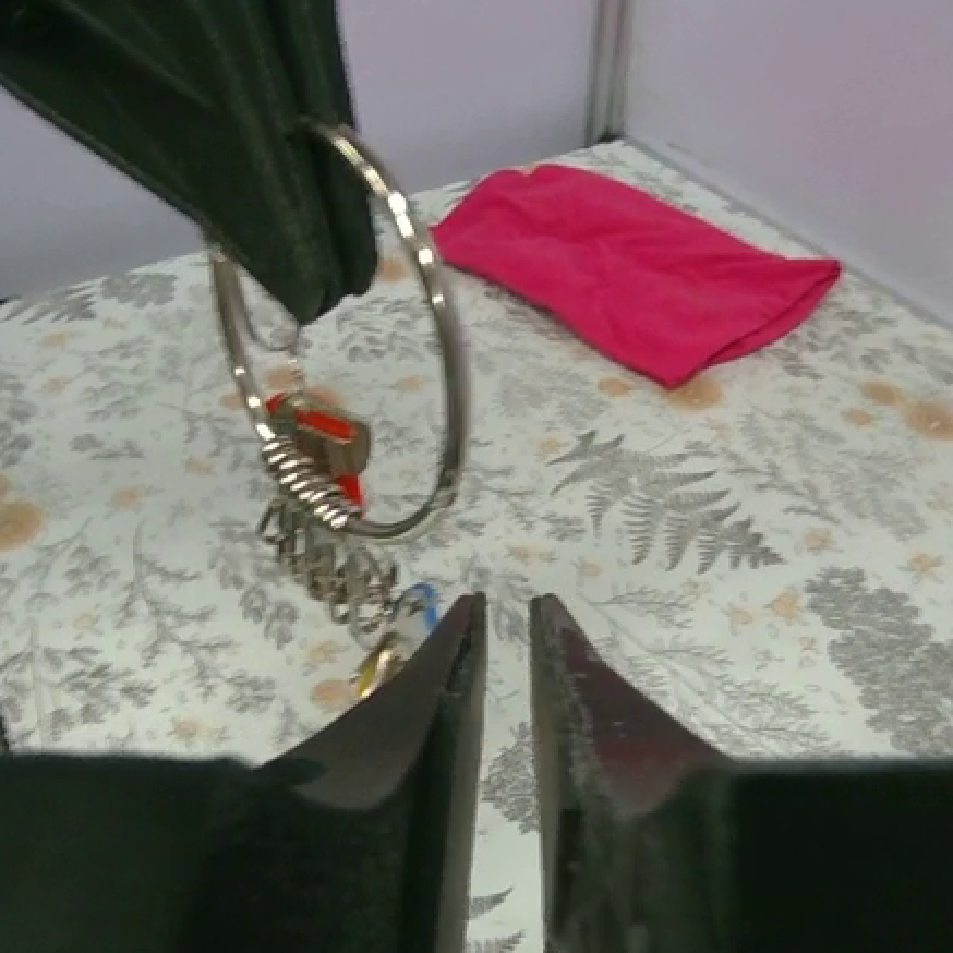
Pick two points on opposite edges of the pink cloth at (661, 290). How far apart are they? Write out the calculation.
Physical span ≈ 29.8 cm
Endpoints: (450, 213), (781, 335)
Span in the image = √((781 − 450)² + (335 − 213)²) = 353 px
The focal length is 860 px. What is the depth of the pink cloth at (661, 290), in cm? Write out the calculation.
Distance from the camera = focal length × physical span ÷ span in the image = 860 × 29.8 ÷ 353 = 72.6 cm
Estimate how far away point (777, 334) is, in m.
0.656
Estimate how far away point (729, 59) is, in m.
0.793
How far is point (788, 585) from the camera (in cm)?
48.9
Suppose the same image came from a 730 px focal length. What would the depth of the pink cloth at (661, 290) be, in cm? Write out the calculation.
Distance from the camera = focal length × physical span ÷ span in the image = 730 × 29.8 ÷ 353 = 61.6 cm
